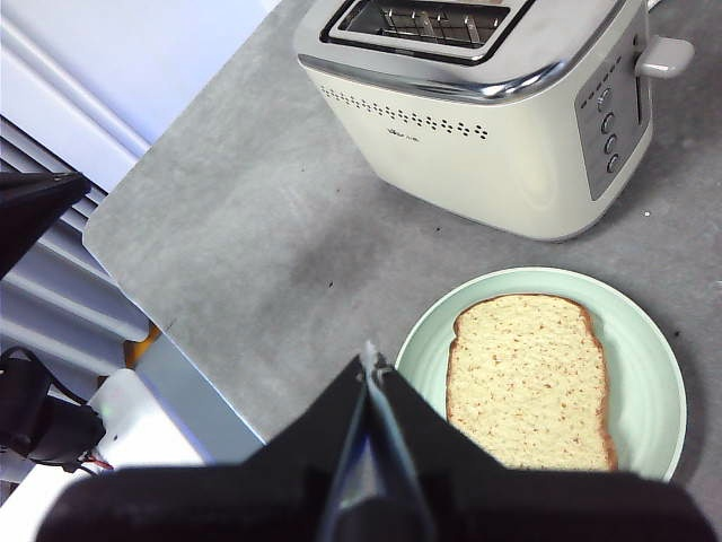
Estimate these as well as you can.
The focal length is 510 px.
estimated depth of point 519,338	38.1 cm
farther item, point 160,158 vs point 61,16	Point 61,16
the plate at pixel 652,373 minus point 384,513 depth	25.1 cm
